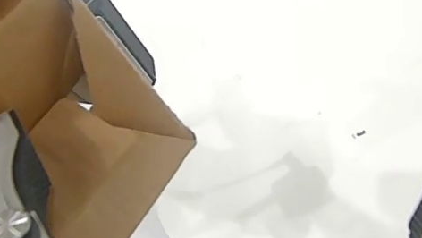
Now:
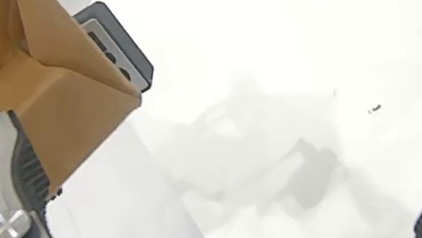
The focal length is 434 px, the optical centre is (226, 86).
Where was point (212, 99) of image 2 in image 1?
[195, 102]
